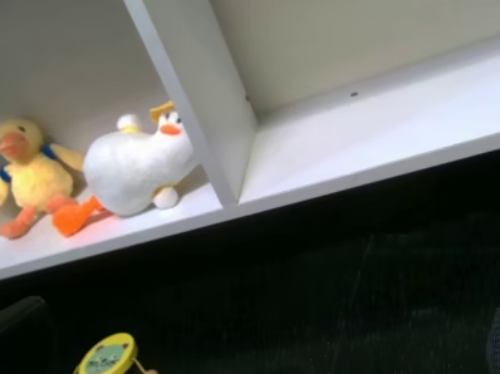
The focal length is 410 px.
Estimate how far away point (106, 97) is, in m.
0.450
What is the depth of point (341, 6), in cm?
43.1
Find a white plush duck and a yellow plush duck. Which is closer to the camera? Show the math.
White plush duck: pixel (140, 162), depth ≈ 34.8 cm
Yellow plush duck: pixel (37, 175), depth ≈ 45.0 cm
Depths: 34.8 < 45.0
Closer to the camera: white plush duck
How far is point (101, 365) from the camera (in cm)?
33.7
